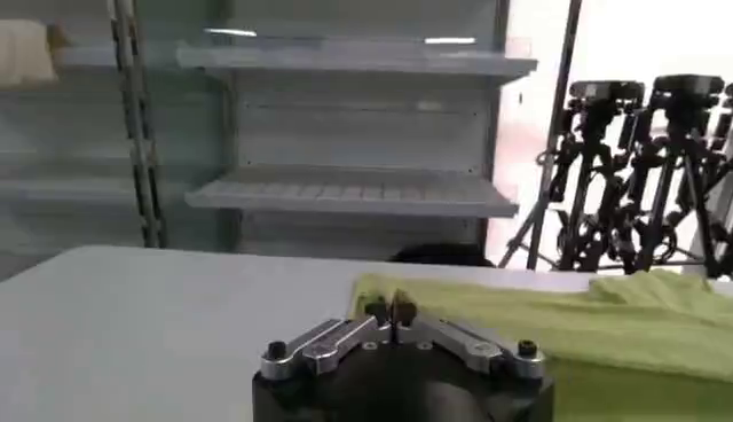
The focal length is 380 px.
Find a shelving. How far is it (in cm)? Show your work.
Position in the image: (283, 188)
Edges: (207, 185), (502, 196)
Span in pixels = sqrt((502 - 207)**2 + (196 - 185)**2) = 295 px
Actual span ~ 87.0 cm
Depth = focal length * actual span / span in pixels = 380 * 87.0 / 295 = 112.1 cm
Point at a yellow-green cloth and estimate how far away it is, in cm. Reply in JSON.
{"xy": [635, 337], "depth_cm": 35.9}
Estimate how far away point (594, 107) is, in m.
1.049
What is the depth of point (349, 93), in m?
1.273
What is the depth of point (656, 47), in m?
1.405
